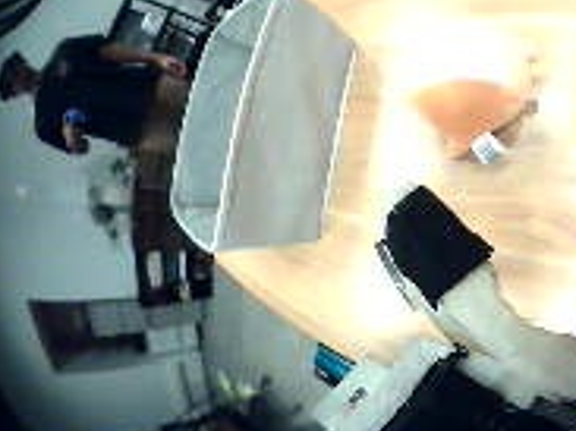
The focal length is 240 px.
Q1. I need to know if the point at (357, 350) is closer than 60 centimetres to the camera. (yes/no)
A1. yes

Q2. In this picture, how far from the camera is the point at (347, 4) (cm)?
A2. 31.5

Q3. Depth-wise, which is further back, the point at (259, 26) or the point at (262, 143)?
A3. point at (259, 26)

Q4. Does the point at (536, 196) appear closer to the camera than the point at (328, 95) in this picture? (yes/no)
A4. yes

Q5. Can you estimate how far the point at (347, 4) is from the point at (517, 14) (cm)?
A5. 30.0

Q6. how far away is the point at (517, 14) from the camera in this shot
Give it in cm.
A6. 11.3

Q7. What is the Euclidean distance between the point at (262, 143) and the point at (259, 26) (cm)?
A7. 24.5

